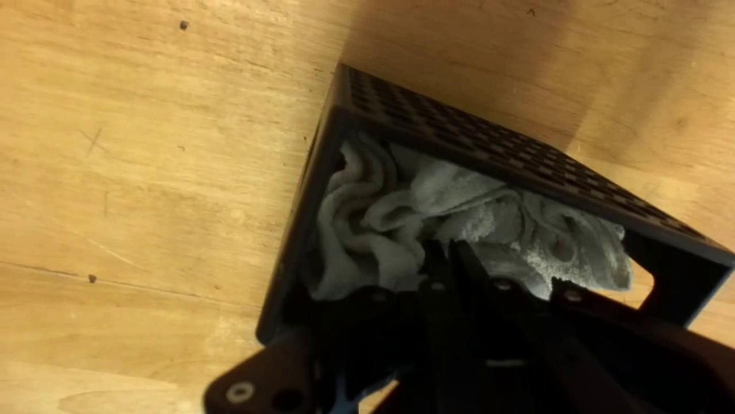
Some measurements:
From the lens, the surface at (567, 20) is about 225mm away.
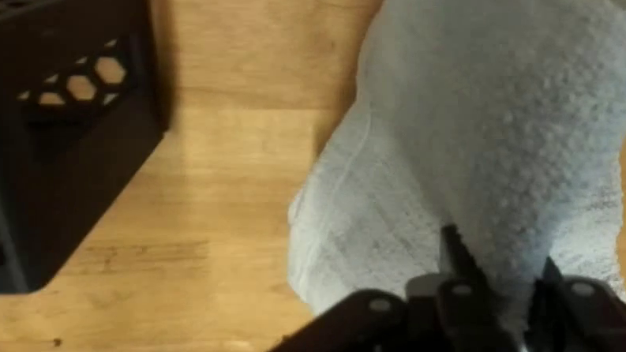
From the lens, the surface at (196, 256) is about 342mm away.
